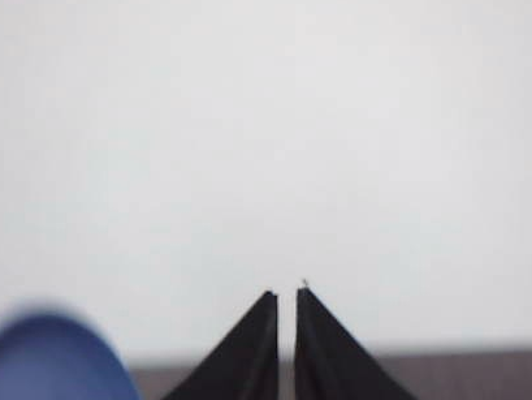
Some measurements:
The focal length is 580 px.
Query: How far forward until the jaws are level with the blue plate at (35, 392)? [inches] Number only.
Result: 7.7
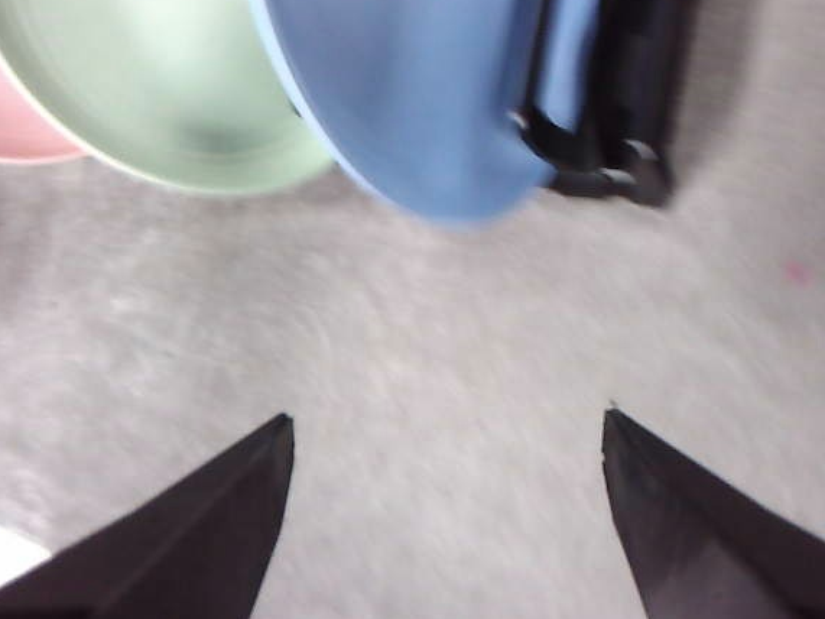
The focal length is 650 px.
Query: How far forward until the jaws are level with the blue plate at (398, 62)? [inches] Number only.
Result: 6.0
